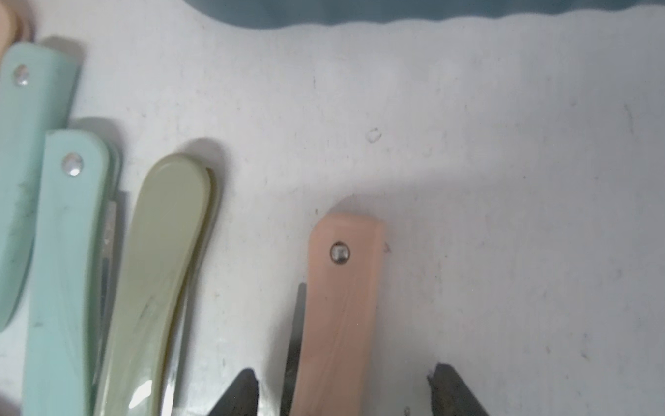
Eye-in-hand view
### How much distance separates the camera from the spot at 362,344?
[A] 175mm
[B] 121mm
[C] 84mm
[D] 58mm
C

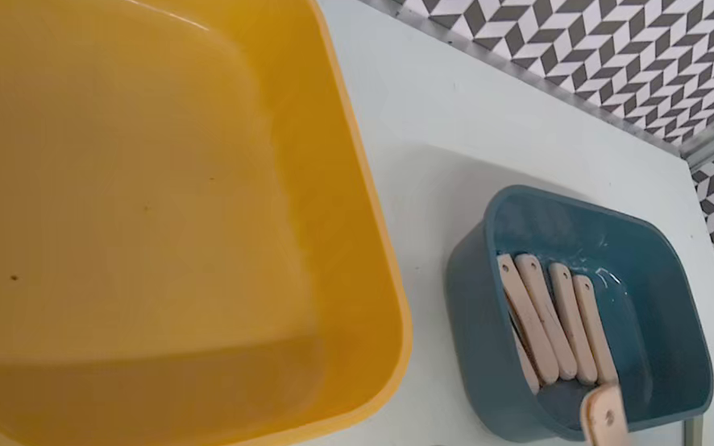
### How much distance separates the camera from the spot at 348,392?
[A] 132mm
[B] 269mm
B

